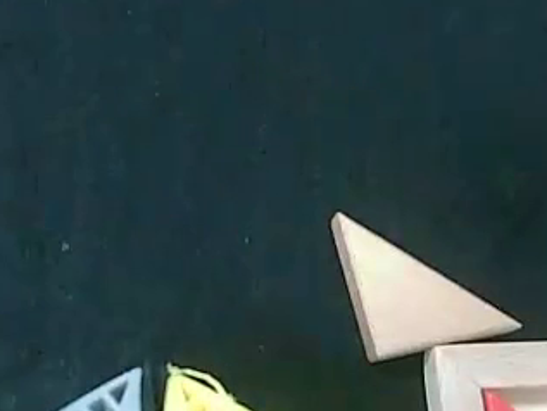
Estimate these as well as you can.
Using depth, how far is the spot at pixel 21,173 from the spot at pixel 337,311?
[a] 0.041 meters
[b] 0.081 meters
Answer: [b] 0.081 meters
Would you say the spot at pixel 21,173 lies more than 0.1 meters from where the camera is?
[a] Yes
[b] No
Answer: [a] Yes
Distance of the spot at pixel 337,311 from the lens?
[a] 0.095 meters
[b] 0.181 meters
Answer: [b] 0.181 meters
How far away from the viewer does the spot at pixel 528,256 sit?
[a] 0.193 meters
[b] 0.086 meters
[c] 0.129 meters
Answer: [a] 0.193 meters
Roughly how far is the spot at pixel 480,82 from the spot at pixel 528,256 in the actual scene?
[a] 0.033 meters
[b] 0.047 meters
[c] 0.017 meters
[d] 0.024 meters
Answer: [b] 0.047 meters
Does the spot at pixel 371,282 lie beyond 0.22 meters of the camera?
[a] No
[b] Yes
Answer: [a] No
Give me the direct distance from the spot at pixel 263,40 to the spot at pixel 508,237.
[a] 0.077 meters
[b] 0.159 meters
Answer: [a] 0.077 meters
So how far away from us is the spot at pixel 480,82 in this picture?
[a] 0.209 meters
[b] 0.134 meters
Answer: [a] 0.209 meters
